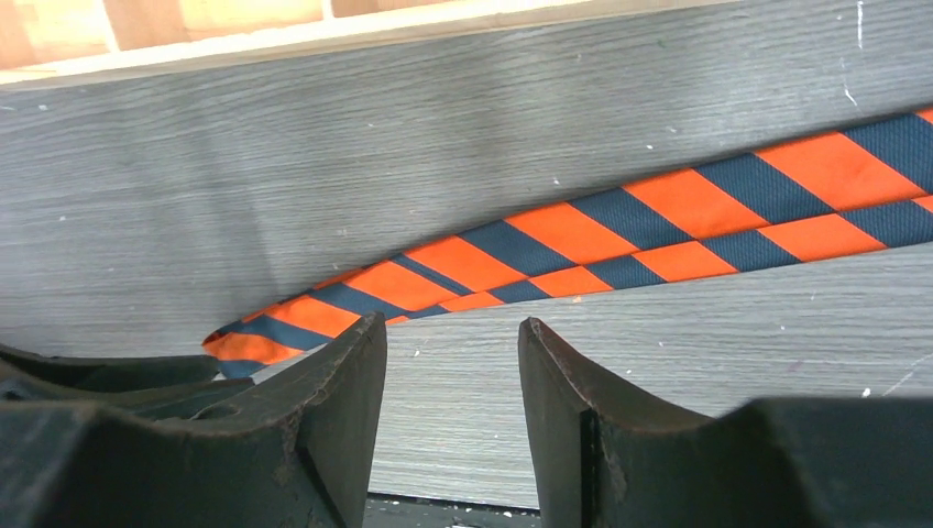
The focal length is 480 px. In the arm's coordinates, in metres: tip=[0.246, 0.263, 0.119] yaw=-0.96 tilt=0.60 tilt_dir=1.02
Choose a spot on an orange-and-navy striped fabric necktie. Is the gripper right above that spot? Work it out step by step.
Orange-and-navy striped fabric necktie: at (818, 198)
Going straight down, the gripper lands at: (505, 243)
Offset right in the image ≈ 0.134 m
Offset up in the image ≈ 0.029 m
Image right, in the arm's axes = (cos(yaw), sin(yaw)) = (cos(-0.96), sin(-0.96)) = (0.574, -0.819)
Image up, in the arm's axes = (-sin(yaw), cos(yaw)) = (0.819, 0.574)
Move = offset right × image right + offset up × image up = 0.134 × (0.574, -0.819) + 0.029 × (0.819, 0.574) = (0.101, -0.093) m
Target = tip + move = (0.246, 0.263) + (0.101, -0.093) = (0.347, 0.170) m
Distance to move = √(0.101² + (-0.093)²) = 0.137 m
Lined up (within 0.02 m)? 0.137 ≥ 0.02, so no
